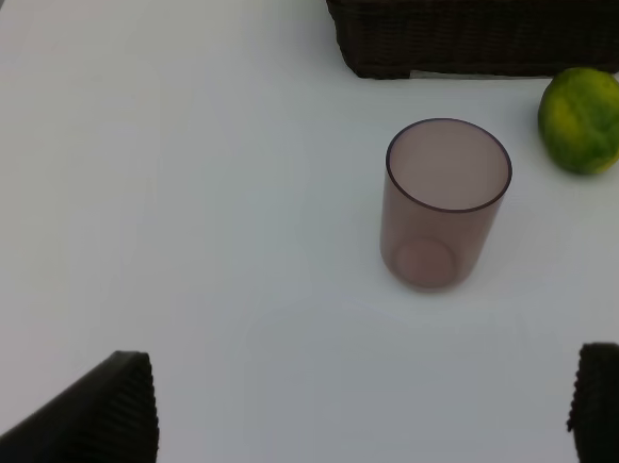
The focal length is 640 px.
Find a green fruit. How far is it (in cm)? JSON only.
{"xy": [585, 118], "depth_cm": 43.0}
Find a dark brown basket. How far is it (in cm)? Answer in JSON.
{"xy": [490, 42], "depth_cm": 48.9}
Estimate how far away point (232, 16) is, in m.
0.579
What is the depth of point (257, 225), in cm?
43.8
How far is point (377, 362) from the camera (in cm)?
37.8
